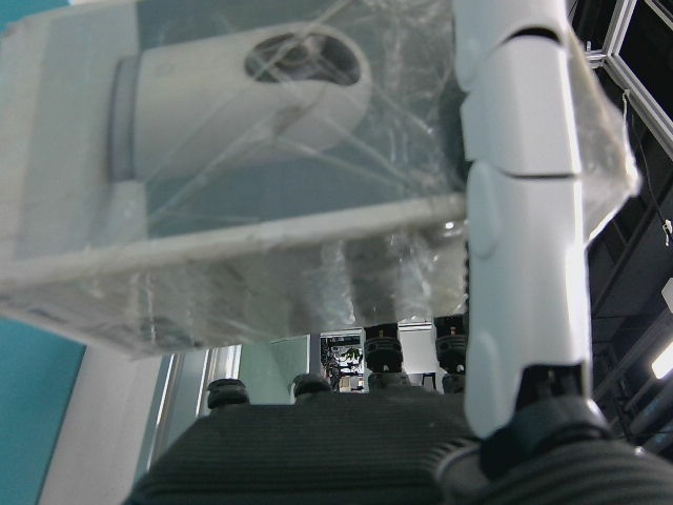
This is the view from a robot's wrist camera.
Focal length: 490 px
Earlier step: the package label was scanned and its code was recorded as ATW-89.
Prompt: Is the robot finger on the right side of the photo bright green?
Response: No, it is white.

Prompt: Please compute the straight-line distance between point (225, 240) and the spot near (264, 159).
Response: 2.0 centimeters

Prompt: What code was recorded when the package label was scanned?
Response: The recorded code was ATW-89.

Prompt: Estimate the true distance between point (437, 47) and point (149, 276).
Response: 8.1 centimeters

Prompt: i need the depth for the spot near (264, 159)
Response: 10.7 centimeters

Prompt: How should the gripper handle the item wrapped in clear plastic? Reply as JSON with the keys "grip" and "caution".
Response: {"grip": "hold it firmly but gently by its sides", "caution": "avoid snagging or tearing the clear plastic wrap"}

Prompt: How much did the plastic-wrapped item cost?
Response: The photo doesn't show what the item cost, so I can't tell.

Prompt: Check if point (144, 265) is closer to camera than point (215, 300).
Response: Yes

